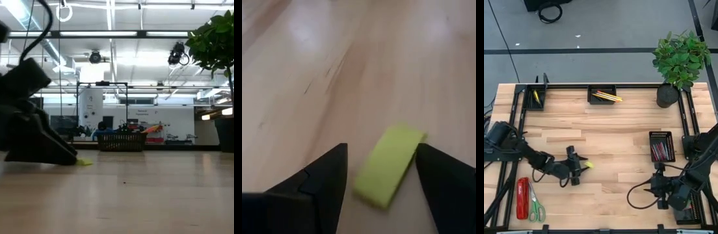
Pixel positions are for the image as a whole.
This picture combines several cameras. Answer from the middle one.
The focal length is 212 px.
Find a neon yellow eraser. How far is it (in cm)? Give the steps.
Location: (389, 165)
Endpoints: (366, 201), (407, 125)
Apparent span = √((407 - 366)² + (201 - 125)²) = 86 px
True span ≈ 4.7 cm
Distance = focal length × true span / apparent span = 212 × 4.7 / 86 = 11.6 cm
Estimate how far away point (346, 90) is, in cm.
14.7
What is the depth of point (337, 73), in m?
0.161
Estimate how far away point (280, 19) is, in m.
0.237
